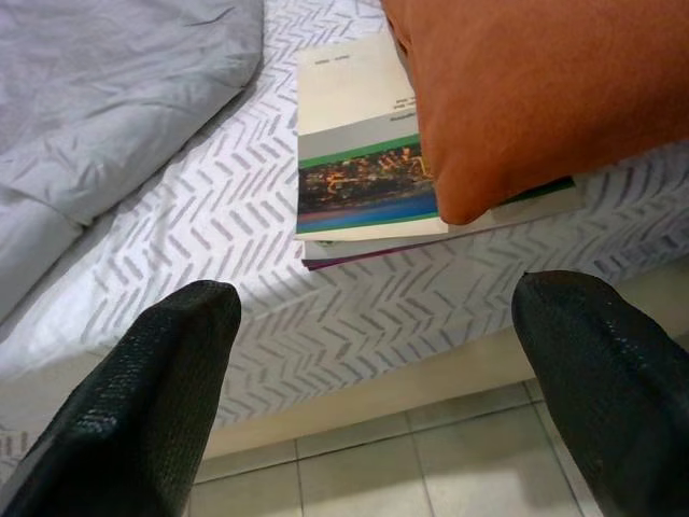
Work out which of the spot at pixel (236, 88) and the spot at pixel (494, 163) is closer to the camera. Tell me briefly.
The spot at pixel (494, 163), it seems.
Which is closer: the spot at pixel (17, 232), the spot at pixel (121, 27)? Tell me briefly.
The spot at pixel (17, 232) sits closer.
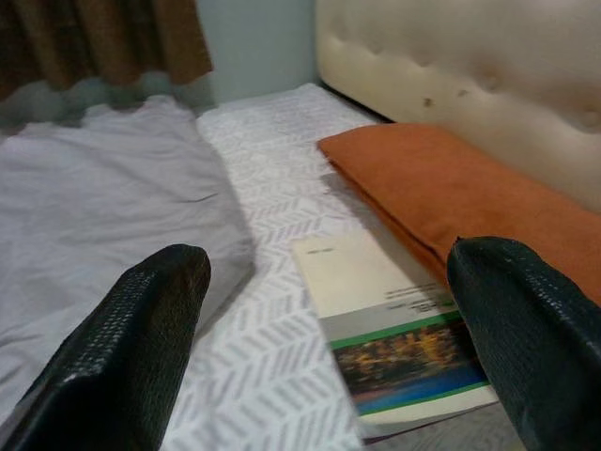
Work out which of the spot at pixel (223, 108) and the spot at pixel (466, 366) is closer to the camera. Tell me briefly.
The spot at pixel (466, 366), it seems.
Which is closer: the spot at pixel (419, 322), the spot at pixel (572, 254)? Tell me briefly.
The spot at pixel (572, 254) sits closer.
